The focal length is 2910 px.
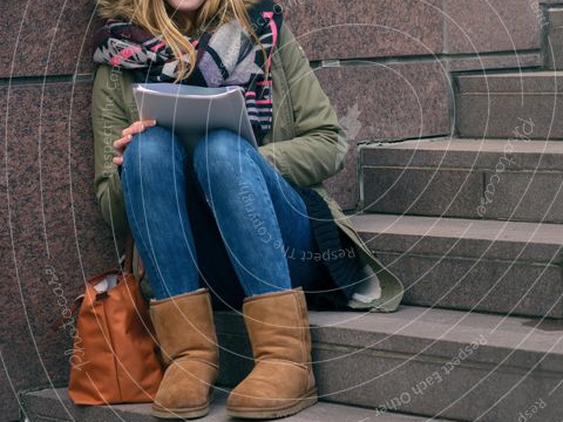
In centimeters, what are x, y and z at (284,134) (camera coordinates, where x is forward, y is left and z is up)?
(855, -1, 23)

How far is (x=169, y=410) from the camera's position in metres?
7.75

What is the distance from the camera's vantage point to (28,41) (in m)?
8.37

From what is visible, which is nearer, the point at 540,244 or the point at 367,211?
the point at 540,244

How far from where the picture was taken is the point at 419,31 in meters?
10.2

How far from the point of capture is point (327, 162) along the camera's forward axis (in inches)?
330

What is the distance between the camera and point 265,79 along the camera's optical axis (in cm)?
837

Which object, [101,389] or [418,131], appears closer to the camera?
[101,389]

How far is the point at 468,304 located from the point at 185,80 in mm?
1024

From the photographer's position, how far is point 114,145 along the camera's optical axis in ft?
26.1

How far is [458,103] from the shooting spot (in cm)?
1033

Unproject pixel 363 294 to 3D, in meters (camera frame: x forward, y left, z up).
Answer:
(8.45, -0.24, -0.24)

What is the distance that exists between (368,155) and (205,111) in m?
2.30

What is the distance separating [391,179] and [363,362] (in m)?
1.83

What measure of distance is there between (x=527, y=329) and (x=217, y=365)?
859 millimetres

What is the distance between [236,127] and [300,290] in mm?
470

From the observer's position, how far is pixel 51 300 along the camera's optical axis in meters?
8.62

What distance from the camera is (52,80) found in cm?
849

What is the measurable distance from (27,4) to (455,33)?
241 cm

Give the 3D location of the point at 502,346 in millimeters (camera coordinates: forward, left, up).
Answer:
(7315, -556, -341)

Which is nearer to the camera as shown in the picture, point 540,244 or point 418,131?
point 540,244
